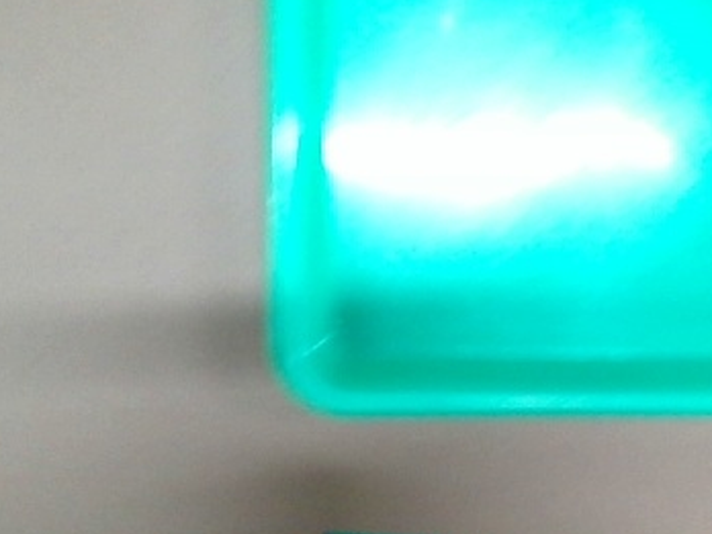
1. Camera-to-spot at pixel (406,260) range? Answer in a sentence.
From the viewpoint of this photo, the spot at pixel (406,260) is 318 mm away.
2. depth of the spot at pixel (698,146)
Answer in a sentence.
The z-distance from the camera to the spot at pixel (698,146) is 310 mm.
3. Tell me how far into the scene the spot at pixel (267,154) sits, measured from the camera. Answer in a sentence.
The range from the camera to the spot at pixel (267,154) is 319 mm.
